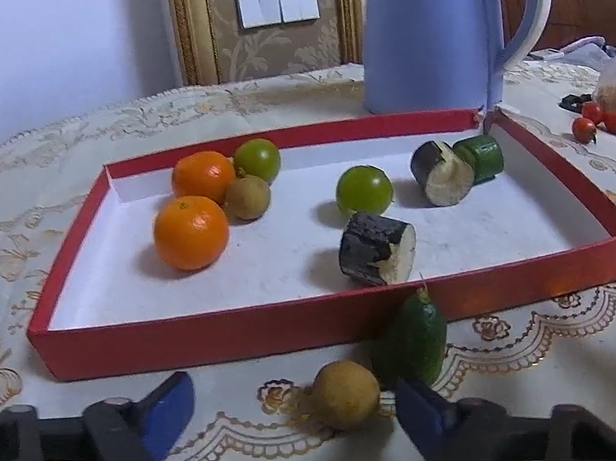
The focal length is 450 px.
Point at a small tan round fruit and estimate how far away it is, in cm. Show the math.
Position in the image: (346, 396)
Edge pixels: (310, 395), (379, 395)
Apparent span = 379 - 310 = 69 px
Actual span ≈ 2.5 cm
Depth = focal length · actual span / apparent span = 450 · 2.5 / 69 = 16.3 cm
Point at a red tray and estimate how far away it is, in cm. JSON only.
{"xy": [532, 235], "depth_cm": 24.9}
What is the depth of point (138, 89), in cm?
85.1
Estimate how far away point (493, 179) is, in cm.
30.4
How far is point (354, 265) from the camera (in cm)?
21.2
